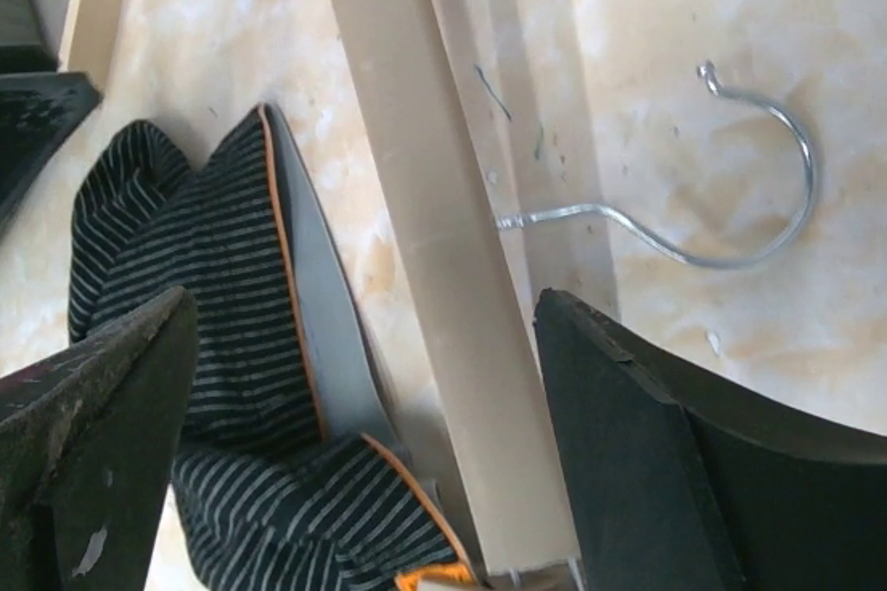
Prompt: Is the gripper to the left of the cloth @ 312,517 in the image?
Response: nope

